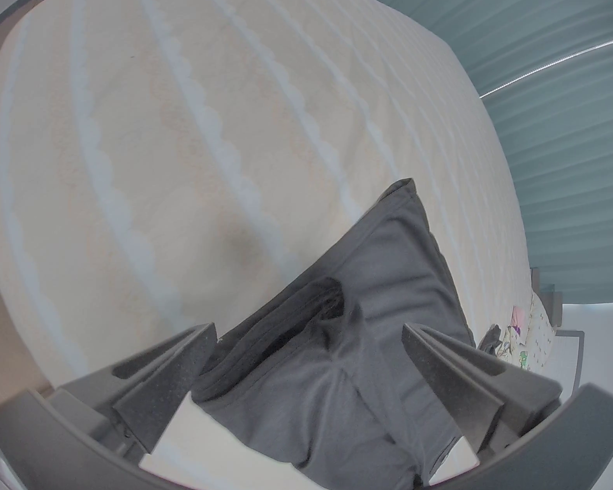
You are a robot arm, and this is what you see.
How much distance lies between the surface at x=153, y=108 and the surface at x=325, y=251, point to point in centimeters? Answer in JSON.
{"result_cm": 16.1}

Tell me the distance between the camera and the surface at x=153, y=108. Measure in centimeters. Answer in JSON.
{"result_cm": 9.7}

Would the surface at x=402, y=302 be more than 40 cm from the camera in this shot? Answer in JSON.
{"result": false}

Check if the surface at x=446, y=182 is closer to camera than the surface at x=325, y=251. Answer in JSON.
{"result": false}

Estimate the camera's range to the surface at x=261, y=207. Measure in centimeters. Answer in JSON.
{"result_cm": 13.3}

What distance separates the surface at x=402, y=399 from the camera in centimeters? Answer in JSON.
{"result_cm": 18.1}

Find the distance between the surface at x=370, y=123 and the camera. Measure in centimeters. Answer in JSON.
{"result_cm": 18.8}

